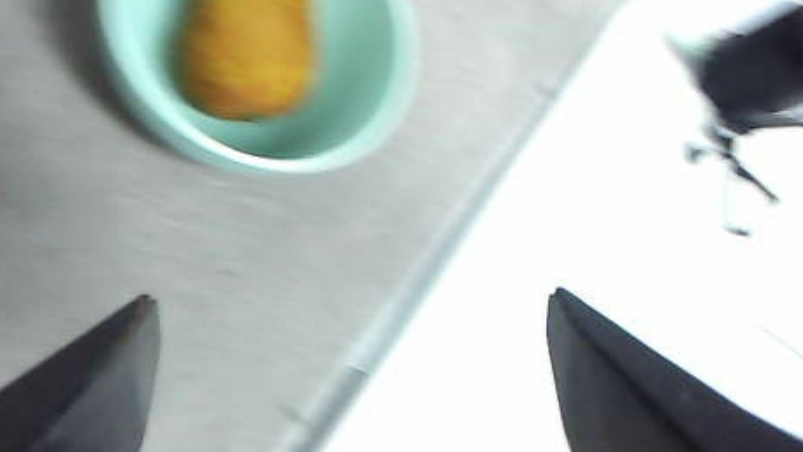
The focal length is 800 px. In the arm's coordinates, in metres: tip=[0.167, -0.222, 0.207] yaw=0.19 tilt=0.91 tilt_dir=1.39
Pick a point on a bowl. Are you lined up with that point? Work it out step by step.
Bowl: at (361, 51)
Where the gripper would land, going straight down: (124, 435)
Offset right in the image ≈ 0.070 m
Offset up in the image ≈ 0.149 m
Image right, in the arm's axes = (cos(yaw), sin(yaw)) = (cos(0.19), sin(0.19)) = (0.982, 0.189)
Image up, in the arm's axes = (-sin(yaw), cos(yaw)) = (-0.189, 0.982)
Move = offset right * image right + offset up * image up = 0.070 * (0.982, 0.189) + 0.149 * (-0.189, 0.982) = (0.041, 0.160) m
Target = tip + move = (0.167, -0.222) + (0.041, 0.160) = (0.208, -0.062) m
Length of the move = sqrt(0.041^2 + 0.160^2) = 0.165 m
Lined up (within 0.02 m)? 0.165 >= 0.02, so no
